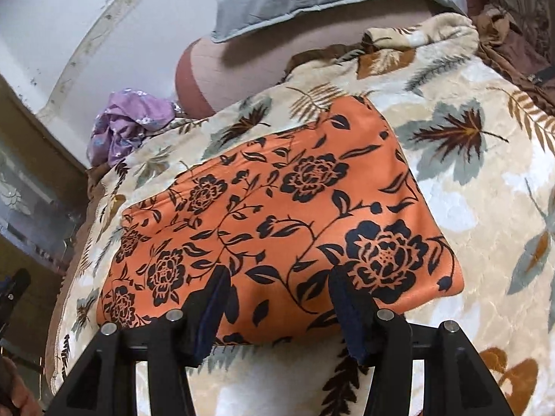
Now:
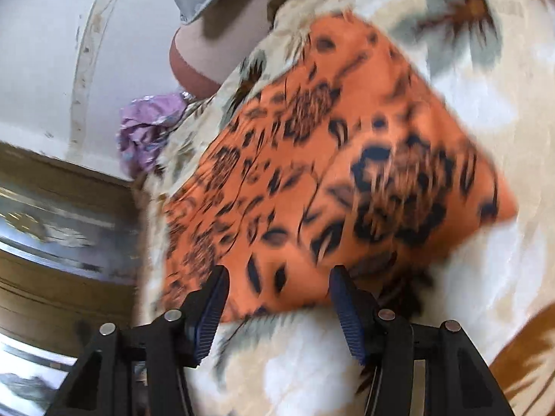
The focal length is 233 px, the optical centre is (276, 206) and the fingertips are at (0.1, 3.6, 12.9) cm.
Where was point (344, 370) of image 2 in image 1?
[302, 402]
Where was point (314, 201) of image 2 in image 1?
[307, 252]
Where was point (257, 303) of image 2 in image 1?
[230, 331]
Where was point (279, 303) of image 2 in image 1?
[253, 334]
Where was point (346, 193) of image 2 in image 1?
[336, 253]
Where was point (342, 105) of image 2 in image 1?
[346, 181]
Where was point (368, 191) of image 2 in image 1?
[355, 255]
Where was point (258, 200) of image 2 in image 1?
[245, 237]
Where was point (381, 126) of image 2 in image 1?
[378, 208]
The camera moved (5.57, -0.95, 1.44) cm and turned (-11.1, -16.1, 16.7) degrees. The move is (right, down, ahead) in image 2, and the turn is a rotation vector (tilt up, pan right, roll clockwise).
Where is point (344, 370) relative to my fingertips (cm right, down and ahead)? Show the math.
Same point in image 1: (302, 402)
Lens distortion: too large to triangulate
Depth ≈ 13.4 cm
Right of the camera ≈ 5.0 cm
Down from the camera ≈ 12.0 cm
Offset = (right, down, depth) - fingertips = (5.0, 12.0, 13.4) - (0.1, 3.6, 12.9) = (4.9, 8.4, 0.5) cm
Between the fingers? no
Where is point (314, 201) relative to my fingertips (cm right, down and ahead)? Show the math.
Same point in image 1: (307, 252)
Lens distortion: small
Corrected for the turn = (307, 252) rotated by (11.1, 16.1, -16.7) degrees = (383, 187)
Shift in x = 383 - 314 = 69 px
Pixels from centre = 383 - 276 = 107 px
Depth = (focal length * move right - pixels from centre * move ahead) / shift = (233 * 5.57 - 107 * 1.44) / 69 = (1297.81 - 154.08) / 69 = 1143.73 / 69 = 16.6 cm
Right of the camera = (x - centre x) * depth / focal length = (314 - 276) * 16.6 / 233 = 2.7 cm
Down from the camera = (y - centre y) * depth / focal length = (201 - 206) * 16.6 / 233 = -0.4 cm
Offset = (right, down, depth) - fingertips = (2.7, -0.4, 16.6) - (0.1, 3.6, 12.9) = (2.6, -4.0, 3.7) cm
Between the fingers? no
